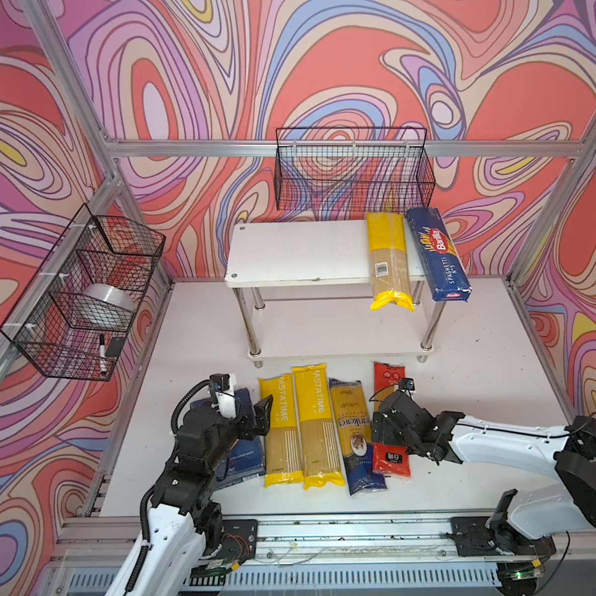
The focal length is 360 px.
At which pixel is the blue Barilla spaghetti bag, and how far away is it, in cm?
(446, 286), 68.8 cm
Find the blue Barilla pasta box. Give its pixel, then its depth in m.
(245, 459), 0.789 m
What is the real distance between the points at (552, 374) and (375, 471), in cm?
62.9
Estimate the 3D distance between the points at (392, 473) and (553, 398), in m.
0.494
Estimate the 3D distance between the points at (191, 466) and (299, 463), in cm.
28.6
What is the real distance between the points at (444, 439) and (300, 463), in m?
0.366
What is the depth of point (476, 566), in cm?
72.5
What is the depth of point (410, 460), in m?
0.860
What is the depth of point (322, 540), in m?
0.761
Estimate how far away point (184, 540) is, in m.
0.557
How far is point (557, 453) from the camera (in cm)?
46.9
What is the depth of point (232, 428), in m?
0.705
